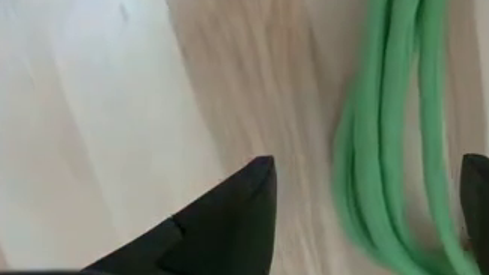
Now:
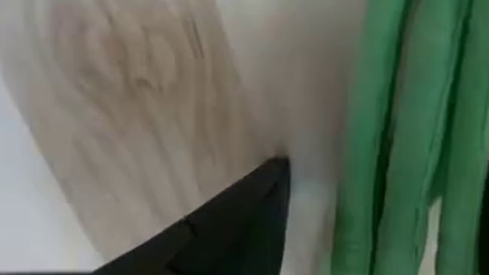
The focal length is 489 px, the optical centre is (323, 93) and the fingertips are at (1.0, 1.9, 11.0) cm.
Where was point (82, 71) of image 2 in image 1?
out of view
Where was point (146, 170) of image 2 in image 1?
[238, 42]
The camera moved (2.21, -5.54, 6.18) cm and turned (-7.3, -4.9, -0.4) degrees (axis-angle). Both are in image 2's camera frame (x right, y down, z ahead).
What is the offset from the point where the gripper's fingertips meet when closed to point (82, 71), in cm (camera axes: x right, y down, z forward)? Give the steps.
Same point in image 1: out of view, so can't triangulate
Depth by eye ≈ 9.2 cm
Right of the camera = (x - centre x) * depth / focal length = (82 - 323) * 9.2 / 489 = -4.5 cm
Down from the camera = (y - centre y) * depth / focal length = (71 - 93) * 9.2 / 489 = -0.4 cm
From the fingertips = (right, down, depth) - fingertips = (-4.5, -0.4, 9.2) - (1.0, 1.9, 11.0) = (-5.5, -2.3, -1.8) cm
Between the fingers? no
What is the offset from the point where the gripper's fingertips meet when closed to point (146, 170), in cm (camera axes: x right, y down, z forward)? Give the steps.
Same point in image 1: (238, 42)
Lens distortion: small
Corrected for the turn = (238, 42) rotated by (7.3, 4.9, 0.4) degrees = (280, -22)
Disparity in y = -22 - 170 = -192 px
Pixels from centre = -22 - 93 = -115 px
Depth = (focal length * move down - pixels from centre * move ahead) / disparity = (489 * (-5.54) - (-115) * 6.18) / (-192) = (-2709.06 - (-710.7)) / (-192) = -1998.36 / (-192) = 10.4 cm
Right of the camera = (x - centre x) * depth / focal length = (146 - 323) * 10.4 / 489 = -3.8 cm
Down from the camera = (y - centre y) * depth / focal length = (170 - 93) * 10.4 / 489 = 1.6 cm
From the fingertips = (right, down, depth) - fingertips = (-3.8, 1.6, 10.4) - (1.0, 1.9, 11.0) = (-4.8, -0.3, -0.6) cm
Between the fingers? maybe
